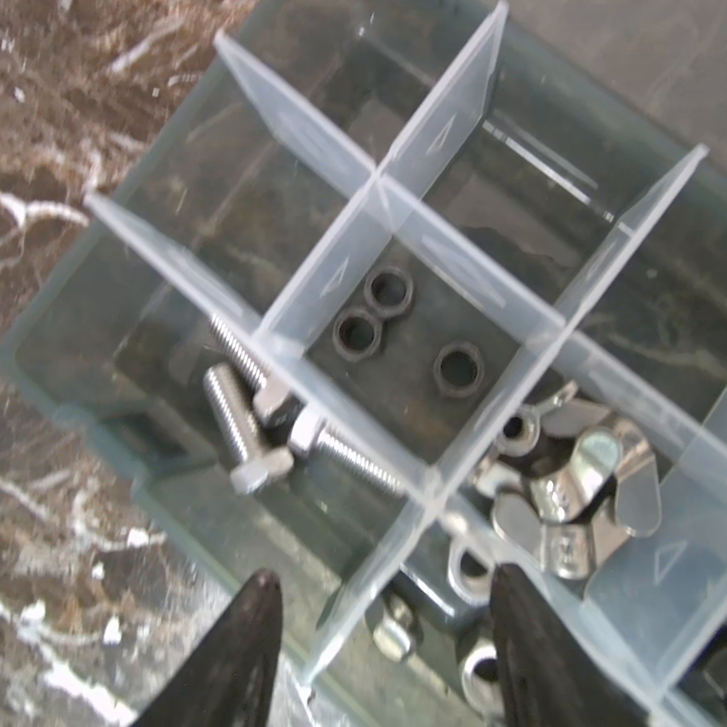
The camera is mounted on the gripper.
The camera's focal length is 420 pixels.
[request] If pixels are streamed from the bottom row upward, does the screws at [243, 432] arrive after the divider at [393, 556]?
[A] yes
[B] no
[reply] A
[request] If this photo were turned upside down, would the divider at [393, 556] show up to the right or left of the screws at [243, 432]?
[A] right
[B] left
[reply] B
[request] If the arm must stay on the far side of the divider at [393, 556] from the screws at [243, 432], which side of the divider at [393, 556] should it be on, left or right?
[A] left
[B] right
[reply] B
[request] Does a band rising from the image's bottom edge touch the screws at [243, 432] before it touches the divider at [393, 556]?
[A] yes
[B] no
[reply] B
